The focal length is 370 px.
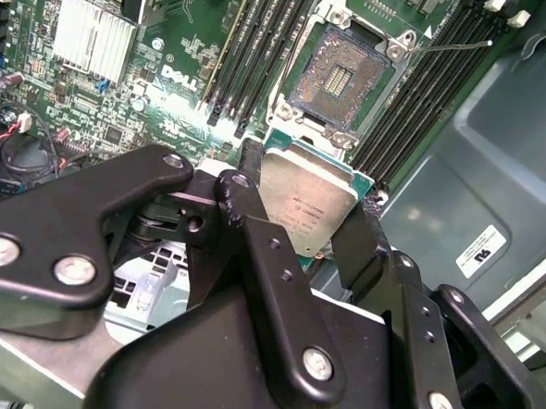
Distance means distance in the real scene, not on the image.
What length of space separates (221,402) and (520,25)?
0.275 metres

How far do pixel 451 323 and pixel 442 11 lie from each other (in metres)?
0.215

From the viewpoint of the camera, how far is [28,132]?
0.282 m

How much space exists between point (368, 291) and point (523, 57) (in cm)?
21.4

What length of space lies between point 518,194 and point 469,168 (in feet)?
0.154

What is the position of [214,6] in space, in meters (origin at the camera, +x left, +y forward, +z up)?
(0.038, 0.237, 0.128)

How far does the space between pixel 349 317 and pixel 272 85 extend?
8.13 inches

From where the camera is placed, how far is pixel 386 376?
78 millimetres

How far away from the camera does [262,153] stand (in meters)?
0.147

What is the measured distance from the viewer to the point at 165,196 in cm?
10.0

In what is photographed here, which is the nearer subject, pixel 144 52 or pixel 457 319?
pixel 457 319

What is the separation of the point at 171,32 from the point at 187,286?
17.2cm

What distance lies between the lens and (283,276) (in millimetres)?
79

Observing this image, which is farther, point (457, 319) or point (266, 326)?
point (457, 319)

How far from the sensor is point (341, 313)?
0.088m

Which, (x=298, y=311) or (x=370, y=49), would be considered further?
(x=370, y=49)

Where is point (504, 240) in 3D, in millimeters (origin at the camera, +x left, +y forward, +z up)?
(-122, 189, -19)

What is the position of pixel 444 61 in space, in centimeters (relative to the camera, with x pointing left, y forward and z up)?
(-11.9, 25.0, 9.9)

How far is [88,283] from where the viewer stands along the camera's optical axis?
0.061 m

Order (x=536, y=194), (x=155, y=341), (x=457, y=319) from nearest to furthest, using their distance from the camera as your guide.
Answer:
(x=155, y=341)
(x=457, y=319)
(x=536, y=194)

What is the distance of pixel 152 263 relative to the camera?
0.325 metres

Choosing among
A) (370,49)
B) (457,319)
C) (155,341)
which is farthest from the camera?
(370,49)

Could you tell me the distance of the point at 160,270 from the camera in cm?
32.3
